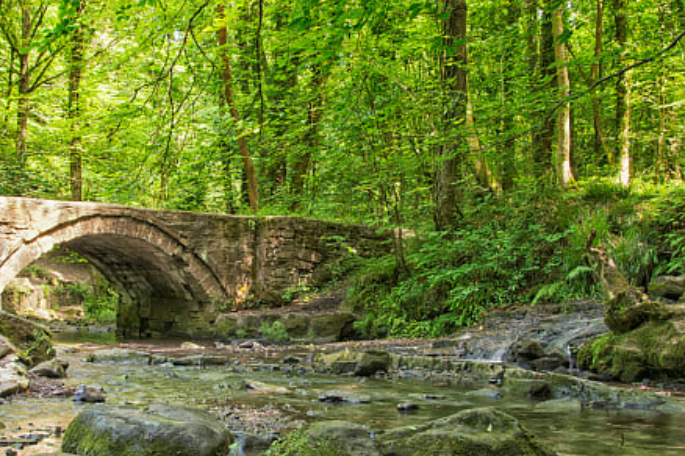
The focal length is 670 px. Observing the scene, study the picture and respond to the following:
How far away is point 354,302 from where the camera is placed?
544 inches

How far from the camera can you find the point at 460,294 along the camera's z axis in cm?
1111

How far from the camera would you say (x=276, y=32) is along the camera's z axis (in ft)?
16.9

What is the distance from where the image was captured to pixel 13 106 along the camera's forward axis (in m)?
14.4

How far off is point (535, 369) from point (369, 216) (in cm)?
793

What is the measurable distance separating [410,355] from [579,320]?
7.31ft

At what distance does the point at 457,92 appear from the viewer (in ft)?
36.5

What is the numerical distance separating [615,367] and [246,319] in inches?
335

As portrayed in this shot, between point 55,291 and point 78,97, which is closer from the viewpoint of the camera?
point 78,97

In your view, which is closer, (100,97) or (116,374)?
(116,374)

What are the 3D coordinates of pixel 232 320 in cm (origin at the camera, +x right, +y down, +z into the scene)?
(-246, 207, 1464)

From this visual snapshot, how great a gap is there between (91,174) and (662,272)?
614 inches

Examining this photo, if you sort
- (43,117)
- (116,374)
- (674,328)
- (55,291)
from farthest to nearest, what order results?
(55,291) → (43,117) → (116,374) → (674,328)

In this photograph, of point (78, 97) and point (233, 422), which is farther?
point (78, 97)

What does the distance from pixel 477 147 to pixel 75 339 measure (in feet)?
34.8

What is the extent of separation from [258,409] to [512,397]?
262 cm

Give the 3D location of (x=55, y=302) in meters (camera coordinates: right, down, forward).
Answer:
(-11.16, 2.87, 24.88)

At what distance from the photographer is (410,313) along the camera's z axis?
1216cm

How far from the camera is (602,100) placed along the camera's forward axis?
12.1 meters

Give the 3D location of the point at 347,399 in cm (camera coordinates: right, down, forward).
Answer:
(4, 168, 656)

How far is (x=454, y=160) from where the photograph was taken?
41.6 feet

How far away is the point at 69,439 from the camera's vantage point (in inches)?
147

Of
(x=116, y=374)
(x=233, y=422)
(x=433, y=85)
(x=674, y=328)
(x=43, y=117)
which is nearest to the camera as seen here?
(x=233, y=422)
